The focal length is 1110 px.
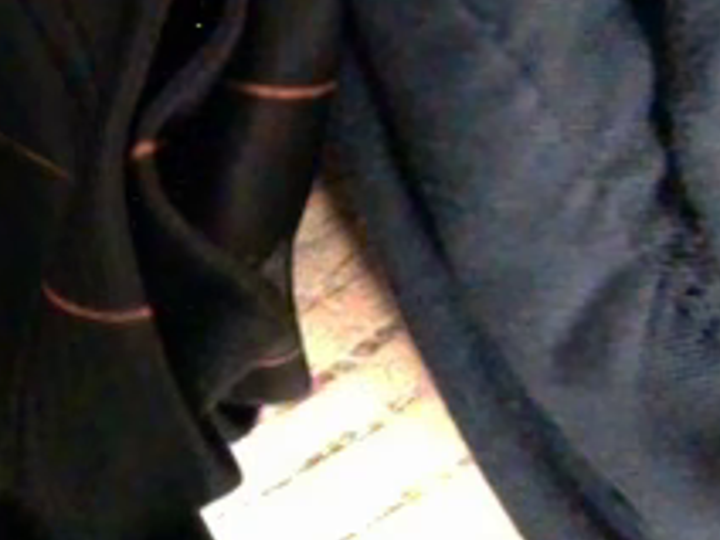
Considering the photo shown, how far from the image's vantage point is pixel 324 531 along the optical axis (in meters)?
0.108

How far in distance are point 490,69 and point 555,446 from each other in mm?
31

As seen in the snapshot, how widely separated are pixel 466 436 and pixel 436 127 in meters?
0.026

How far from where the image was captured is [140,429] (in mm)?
88

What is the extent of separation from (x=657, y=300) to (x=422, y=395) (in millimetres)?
27

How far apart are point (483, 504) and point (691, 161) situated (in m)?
0.044

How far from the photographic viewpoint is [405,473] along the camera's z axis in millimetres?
109

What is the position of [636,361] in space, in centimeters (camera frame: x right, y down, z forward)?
(1.9, 0.6, 8.7)

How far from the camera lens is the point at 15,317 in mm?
87

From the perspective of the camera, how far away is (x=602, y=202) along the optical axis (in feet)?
0.266

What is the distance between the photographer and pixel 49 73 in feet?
0.257

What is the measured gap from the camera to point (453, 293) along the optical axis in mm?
84

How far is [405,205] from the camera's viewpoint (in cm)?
8.2

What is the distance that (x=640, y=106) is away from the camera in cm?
8.0

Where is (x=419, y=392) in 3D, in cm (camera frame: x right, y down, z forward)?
(0.5, 1.1, 10.6)

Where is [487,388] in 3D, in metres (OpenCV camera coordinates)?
(0.009, 0.008, 0.087)
